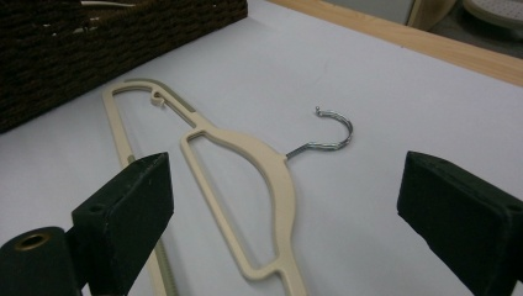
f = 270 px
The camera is 0.193 meters above the table.
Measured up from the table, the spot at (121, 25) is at 0.059 meters.
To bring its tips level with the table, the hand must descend 0.102 meters.
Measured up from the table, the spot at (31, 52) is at 0.068 meters.
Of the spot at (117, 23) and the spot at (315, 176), the spot at (315, 176) is lower.
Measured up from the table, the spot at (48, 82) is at 0.034 meters.
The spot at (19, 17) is 0.098 meters above the table.
